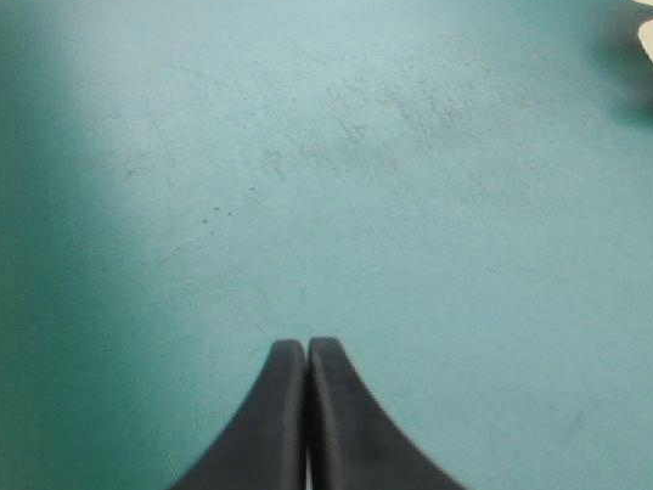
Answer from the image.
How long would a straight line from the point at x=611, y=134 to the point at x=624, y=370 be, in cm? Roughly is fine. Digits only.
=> 21
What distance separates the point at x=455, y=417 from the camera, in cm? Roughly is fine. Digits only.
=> 30
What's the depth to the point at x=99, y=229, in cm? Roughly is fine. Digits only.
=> 39
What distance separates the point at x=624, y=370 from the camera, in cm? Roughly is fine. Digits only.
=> 32
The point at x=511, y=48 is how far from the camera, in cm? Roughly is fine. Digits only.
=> 55
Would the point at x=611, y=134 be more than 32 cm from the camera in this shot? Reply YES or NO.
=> YES
